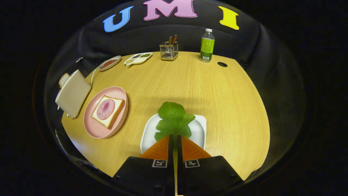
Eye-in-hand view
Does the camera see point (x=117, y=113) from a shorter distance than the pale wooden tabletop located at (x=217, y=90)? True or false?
true
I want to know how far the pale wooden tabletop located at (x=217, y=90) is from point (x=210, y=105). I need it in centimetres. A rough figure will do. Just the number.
8
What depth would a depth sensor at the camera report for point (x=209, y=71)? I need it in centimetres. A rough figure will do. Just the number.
34
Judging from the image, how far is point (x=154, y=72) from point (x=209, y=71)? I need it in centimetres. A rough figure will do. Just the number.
23
